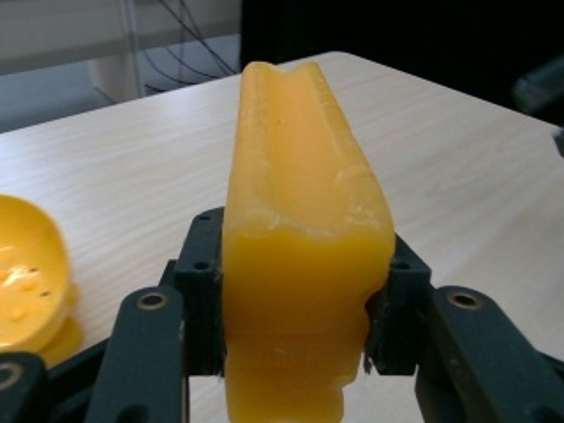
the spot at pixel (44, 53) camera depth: 1269 millimeters
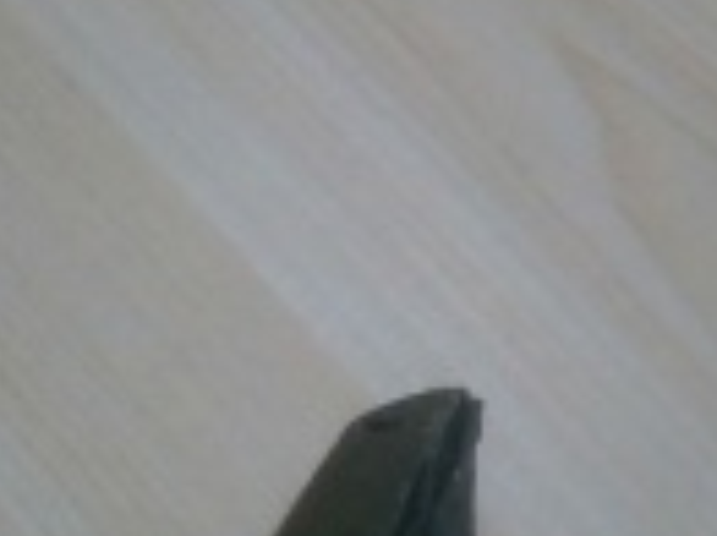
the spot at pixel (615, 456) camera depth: 178 millimeters
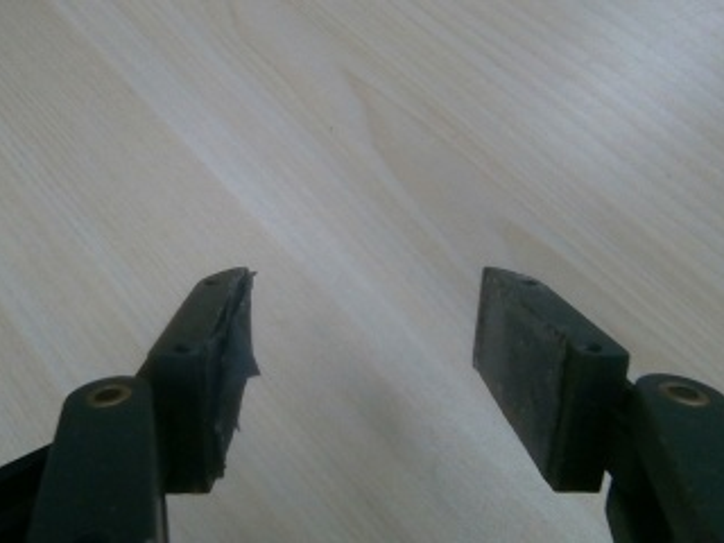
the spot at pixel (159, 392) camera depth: 68 millimeters
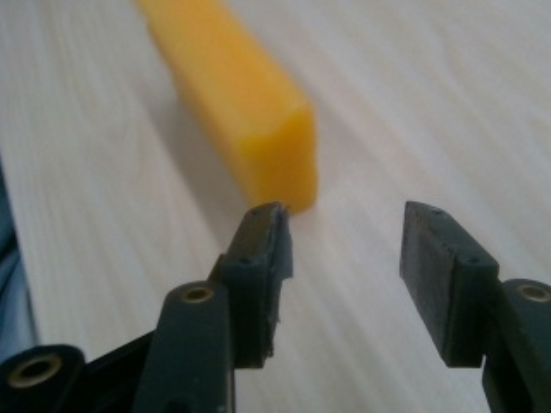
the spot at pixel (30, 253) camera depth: 191 millimeters
